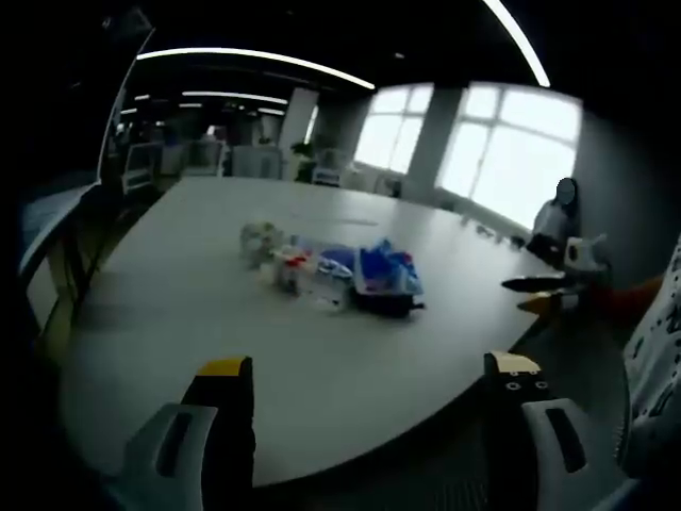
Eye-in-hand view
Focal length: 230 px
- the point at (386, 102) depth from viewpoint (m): 3.58
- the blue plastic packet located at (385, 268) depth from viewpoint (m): 0.35
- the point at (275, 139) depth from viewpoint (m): 4.87
